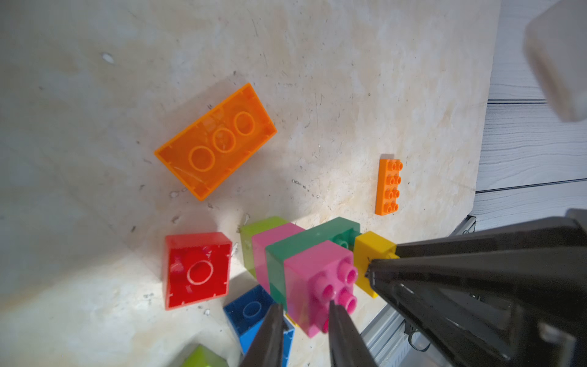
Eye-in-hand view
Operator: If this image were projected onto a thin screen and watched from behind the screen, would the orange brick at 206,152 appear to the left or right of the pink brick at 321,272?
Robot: right
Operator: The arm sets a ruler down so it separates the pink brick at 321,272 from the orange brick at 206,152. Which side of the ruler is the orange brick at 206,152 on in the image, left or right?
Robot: left
